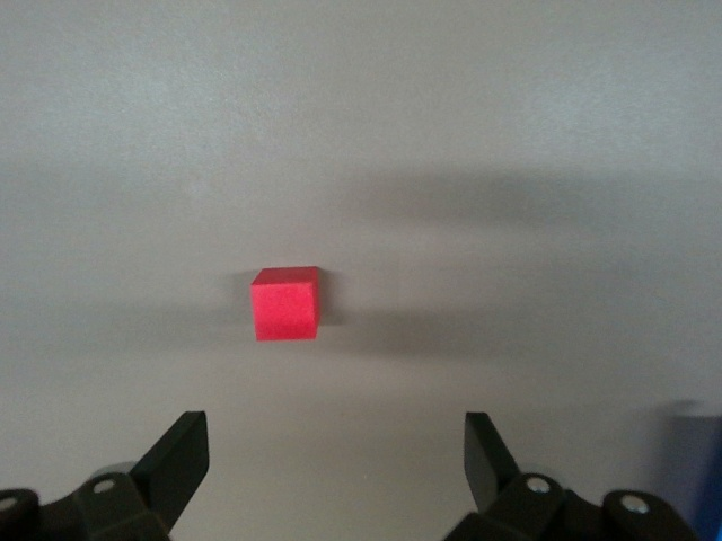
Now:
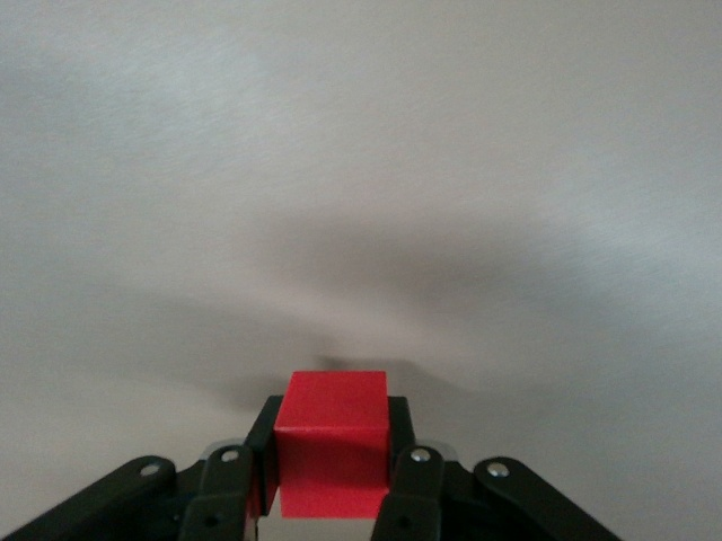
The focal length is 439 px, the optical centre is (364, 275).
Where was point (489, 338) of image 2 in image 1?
[439, 158]
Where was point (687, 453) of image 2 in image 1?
[600, 200]
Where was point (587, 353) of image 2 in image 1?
[509, 149]
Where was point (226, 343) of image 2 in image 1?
[267, 216]
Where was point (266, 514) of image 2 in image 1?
on the gripper
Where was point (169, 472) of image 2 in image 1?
on the gripper
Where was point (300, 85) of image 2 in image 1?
[263, 21]
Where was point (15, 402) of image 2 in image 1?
[144, 300]
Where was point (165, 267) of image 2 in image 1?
[212, 176]
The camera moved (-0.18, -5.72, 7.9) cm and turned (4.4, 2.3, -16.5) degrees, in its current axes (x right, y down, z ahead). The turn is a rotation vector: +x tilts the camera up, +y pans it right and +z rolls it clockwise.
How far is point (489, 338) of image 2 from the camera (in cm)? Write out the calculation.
In image 1: (439, 158)
Lens distortion: small
With the camera's turn undone = (439, 158) rotated by (-4.4, -2.3, 16.5) degrees = (445, 217)
Disparity in y = 217 - 338 = -121 px
Pixels from centre = 217 - 275 = -58 px
Depth = (focal length · move down - pixels from centre · move ahead) / disparity = (439 · (-5.72) - (-58) · 7.9) / (-121) = (-2511.08 - (-458.2)) / (-121) = -2052.88 / (-121) = 17.0 cm
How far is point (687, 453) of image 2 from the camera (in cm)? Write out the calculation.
In image 1: (600, 200)
Lens distortion: small
With the camera's turn undone = (600, 200) rotated by (-4.4, -2.3, 16.5) degrees = (583, 301)
Disparity in y = 301 - 453 = -152 px
Pixels from centre = 301 - 275 = 26 px
Depth = (focal length · move down - pixels from centre · move ahead) / disparity = (439 · (-5.72) - 26 · 7.9) / (-152) = (-2511.08 - 205.4) / (-152) = -2716.48 / (-152) = 17.9 cm
